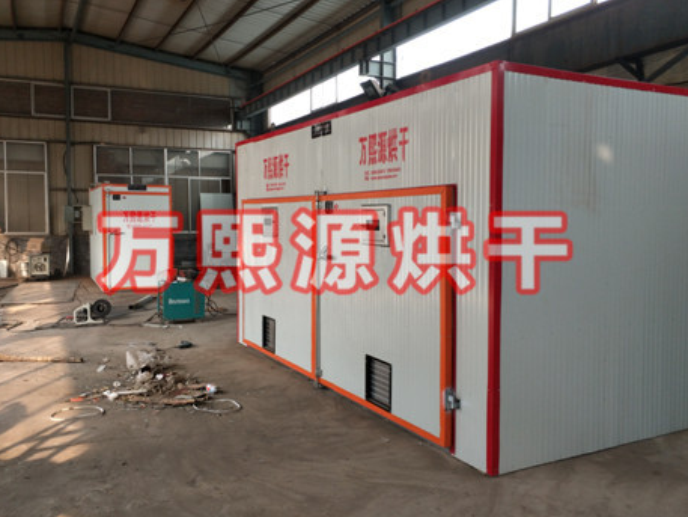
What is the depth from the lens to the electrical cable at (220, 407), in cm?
473.1
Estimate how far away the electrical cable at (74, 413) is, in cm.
460.1
